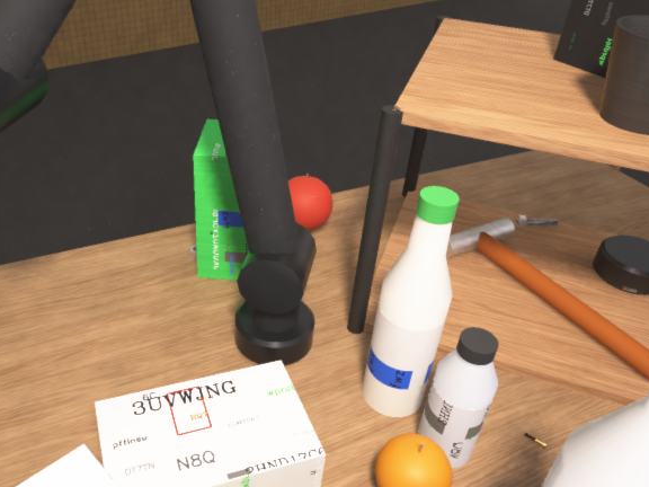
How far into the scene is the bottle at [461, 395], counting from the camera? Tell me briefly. That's 50.0 cm.
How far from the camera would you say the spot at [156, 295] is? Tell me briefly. It's about 69.9 cm away.
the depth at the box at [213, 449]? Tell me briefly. Maybe 45.9 cm.
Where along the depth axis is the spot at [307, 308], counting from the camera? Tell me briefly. 65.6 cm from the camera.
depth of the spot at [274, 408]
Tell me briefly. Somewhere near 49.7 cm.
